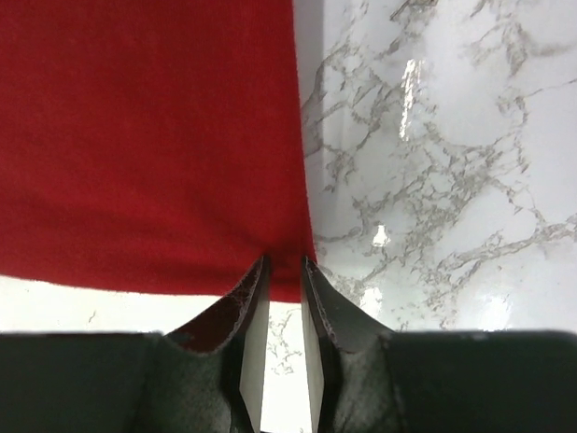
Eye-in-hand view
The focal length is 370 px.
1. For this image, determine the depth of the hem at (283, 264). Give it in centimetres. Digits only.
16
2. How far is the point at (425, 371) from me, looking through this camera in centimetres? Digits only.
3
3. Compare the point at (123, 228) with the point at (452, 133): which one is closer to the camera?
point at (452, 133)
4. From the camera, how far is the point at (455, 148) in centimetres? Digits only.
12
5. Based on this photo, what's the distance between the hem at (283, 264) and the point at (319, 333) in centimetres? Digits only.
8
